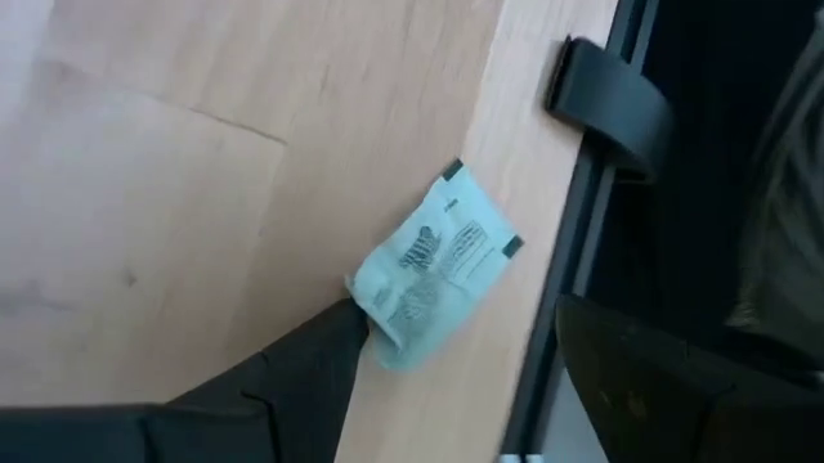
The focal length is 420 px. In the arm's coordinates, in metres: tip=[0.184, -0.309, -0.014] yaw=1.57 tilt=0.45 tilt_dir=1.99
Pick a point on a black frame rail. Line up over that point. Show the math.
Black frame rail: pixel (589, 193)
Where the gripper would land: (453, 308)
Offset right in the image ≈ 0.039 m
Offset up in the image ≈ 0.029 m
Image right, in the arm's axes = (cos(yaw), sin(yaw)) = (cos(1.57), sin(1.57)) = (0.001, 1.000)
Image up, in the arm's axes = (-sin(yaw), cos(yaw)) = (-1.000, 0.001)
Move = offset right × image right + offset up × image up = 0.039 × (0.001, 1.000) + 0.029 × (-1.000, 0.001) = (-0.029, 0.039) m
Goal = tip + move = (0.184, -0.309) + (-0.029, 0.039) = (0.155, -0.270) m
Length of the move = √((-0.029)² + 0.039²) = 0.049 m
Lined up to begin with (within 0.02 m)? 0.049 ≥ 0.02, so no
